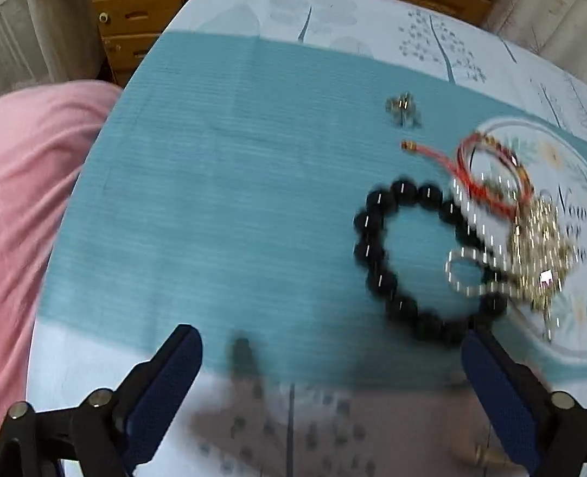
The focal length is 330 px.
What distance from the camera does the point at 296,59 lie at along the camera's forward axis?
8.57 inches

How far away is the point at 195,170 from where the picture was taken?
17.4 centimetres

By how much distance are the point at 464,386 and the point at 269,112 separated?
190mm

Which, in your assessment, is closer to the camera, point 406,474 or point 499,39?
point 406,474

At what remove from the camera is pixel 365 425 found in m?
0.13

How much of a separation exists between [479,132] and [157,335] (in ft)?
0.80

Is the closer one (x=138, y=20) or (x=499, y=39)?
(x=499, y=39)

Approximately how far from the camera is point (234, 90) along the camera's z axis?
0.20m

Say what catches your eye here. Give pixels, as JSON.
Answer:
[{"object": "black bead bracelet", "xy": [416, 260]}]

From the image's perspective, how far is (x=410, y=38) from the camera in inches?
9.86

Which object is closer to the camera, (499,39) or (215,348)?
(215,348)

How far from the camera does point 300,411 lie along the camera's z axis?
0.13 metres

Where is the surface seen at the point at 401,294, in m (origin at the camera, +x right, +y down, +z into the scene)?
(0.051, 0.027, 0.151)

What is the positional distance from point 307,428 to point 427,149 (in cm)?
17.2

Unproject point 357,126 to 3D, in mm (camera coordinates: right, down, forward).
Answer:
(39, -70, 197)

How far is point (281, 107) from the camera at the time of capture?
0.20 m

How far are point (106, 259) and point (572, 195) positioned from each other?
0.33 meters

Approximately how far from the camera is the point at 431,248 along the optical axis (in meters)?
0.17
